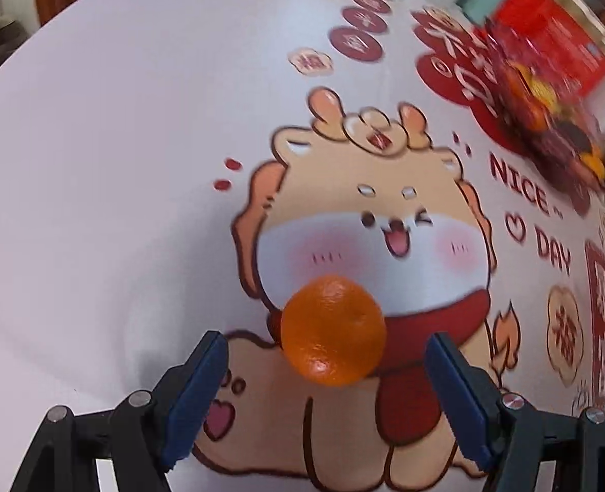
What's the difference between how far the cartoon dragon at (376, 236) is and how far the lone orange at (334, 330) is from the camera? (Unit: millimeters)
59
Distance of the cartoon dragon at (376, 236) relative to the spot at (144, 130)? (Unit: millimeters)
151
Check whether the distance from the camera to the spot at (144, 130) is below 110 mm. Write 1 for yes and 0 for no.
0
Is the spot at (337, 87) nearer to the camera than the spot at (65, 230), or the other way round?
spot at (65, 230)
